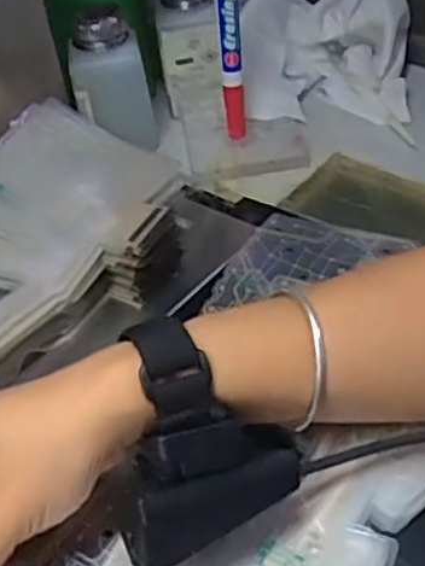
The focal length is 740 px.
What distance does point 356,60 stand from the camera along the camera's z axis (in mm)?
586

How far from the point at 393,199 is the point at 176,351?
0.252 m

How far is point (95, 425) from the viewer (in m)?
0.280

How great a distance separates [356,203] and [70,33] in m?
0.229

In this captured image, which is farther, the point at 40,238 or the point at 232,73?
the point at 232,73

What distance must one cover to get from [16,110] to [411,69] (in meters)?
0.308

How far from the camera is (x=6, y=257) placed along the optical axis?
1.434ft

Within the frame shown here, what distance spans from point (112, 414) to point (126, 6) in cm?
35.6

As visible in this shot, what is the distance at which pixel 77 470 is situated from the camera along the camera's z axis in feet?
0.913

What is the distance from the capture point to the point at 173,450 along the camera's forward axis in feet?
0.901

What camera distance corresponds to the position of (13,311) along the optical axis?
1.305 ft

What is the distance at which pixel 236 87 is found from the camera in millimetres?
520

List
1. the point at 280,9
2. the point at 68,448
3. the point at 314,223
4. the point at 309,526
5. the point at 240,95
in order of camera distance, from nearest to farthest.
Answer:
the point at 68,448 → the point at 309,526 → the point at 314,223 → the point at 240,95 → the point at 280,9

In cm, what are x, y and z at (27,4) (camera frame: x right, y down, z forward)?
(-12.2, -18.4, 48.9)

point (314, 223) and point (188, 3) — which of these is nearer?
point (314, 223)

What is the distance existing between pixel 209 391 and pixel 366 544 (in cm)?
9.3

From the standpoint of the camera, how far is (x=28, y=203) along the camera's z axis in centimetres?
47.0

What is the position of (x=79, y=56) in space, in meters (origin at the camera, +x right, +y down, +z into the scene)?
(-0.093, -0.158, 0.516)

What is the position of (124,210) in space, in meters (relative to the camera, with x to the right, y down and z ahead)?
(-0.053, -0.044, 0.446)

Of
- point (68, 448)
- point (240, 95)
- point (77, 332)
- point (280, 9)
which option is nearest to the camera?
point (68, 448)

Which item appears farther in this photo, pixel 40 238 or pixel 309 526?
pixel 40 238

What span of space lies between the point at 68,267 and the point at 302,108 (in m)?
0.254

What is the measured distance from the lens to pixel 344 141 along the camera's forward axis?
0.545m
